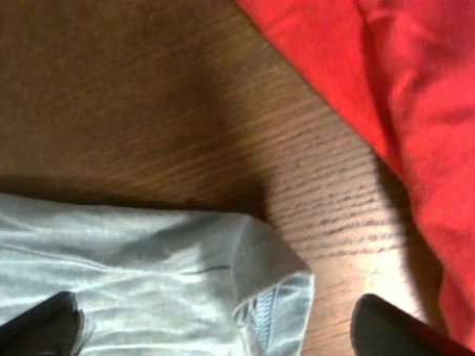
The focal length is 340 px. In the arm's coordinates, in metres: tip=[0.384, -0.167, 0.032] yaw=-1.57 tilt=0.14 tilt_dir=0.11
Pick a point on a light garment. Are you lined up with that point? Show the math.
Light garment: at (190, 281)
Going straight down, the gripper lands at: (217, 246)
Error right in the image ≈ -0.011 m
Error up in the image ≈ -0.016 m
Image right, in the arm's axes = (cos(yaw), sin(yaw)) = (cos(-1.57), sin(-1.57)) = (0.001, -1.000)
Image up, in the arm's axes = (-sin(yaw), cos(yaw)) = (1.000, 0.001)
Move = error right × image right + error up × image up = -0.011 × (0.001, -1.000) + (-0.016) × (1.000, 0.001) = (-0.016, 0.011) m
Target = tip + move = (0.384, -0.167) + (-0.016, 0.011) = (0.368, -0.156) m
Length of the move = √((-0.016)² + 0.011²) = 0.019 m
Lined up (within 0.02 m)? 0.019 < 0.02, so yes
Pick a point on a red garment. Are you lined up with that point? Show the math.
Red garment: at (430, 69)
Going straight down, the gripper lands at: (217, 246)
Error right in the image ≈ 0.061 m
Error up in the image ≈ 0.065 m
Image right, in the arm's axes = (cos(yaw), sin(yaw)) = (cos(-1.57), sin(-1.57)) = (0.001, -1.000)
Image up, in the arm's axes = (-sin(yaw), cos(yaw)) = (1.000, 0.001)
Move = error right × image right + error up × image up = 0.061 × (0.001, -1.000) + 0.065 × (1.000, 0.001) = (0.065, -0.061) m
Target = tip + move = (0.384, -0.167) + (0.065, -0.061) = (0.449, -0.228) m
Length of the move = √(0.065² + (-0.061)²) = 0.089 m
Lined up (within 0.02 m)? 0.089 ≥ 0.02, so no
